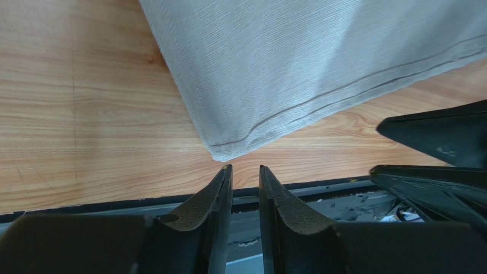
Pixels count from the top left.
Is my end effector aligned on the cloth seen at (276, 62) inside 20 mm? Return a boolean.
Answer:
False
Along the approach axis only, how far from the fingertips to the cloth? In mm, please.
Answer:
45
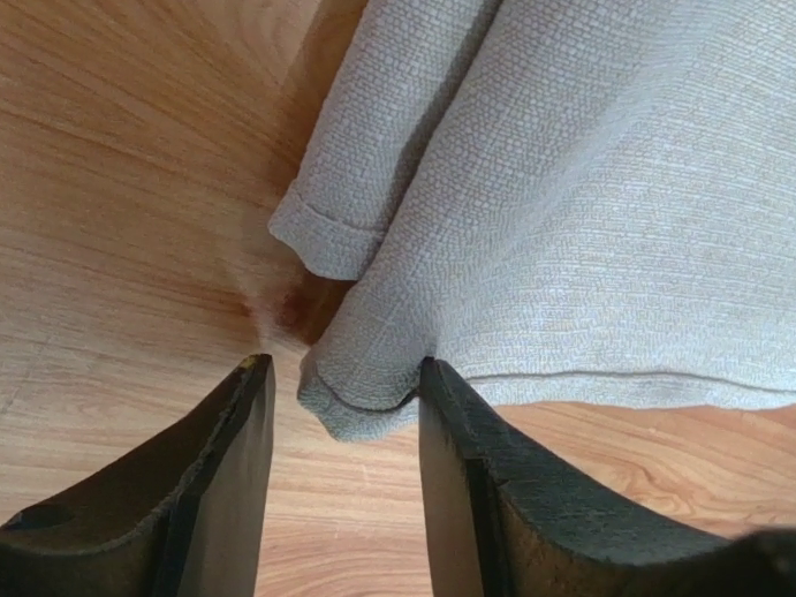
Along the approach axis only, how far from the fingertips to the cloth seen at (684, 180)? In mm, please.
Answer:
41
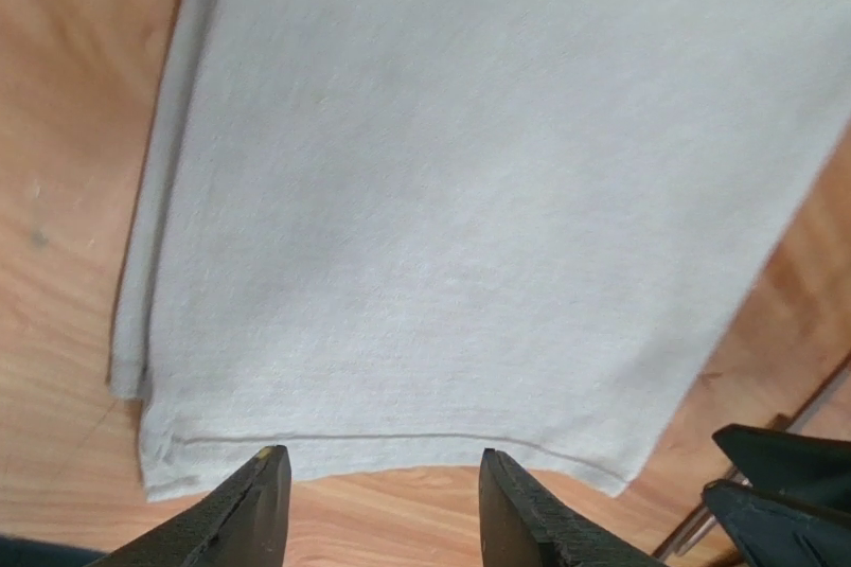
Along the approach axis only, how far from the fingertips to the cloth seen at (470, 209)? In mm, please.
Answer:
121
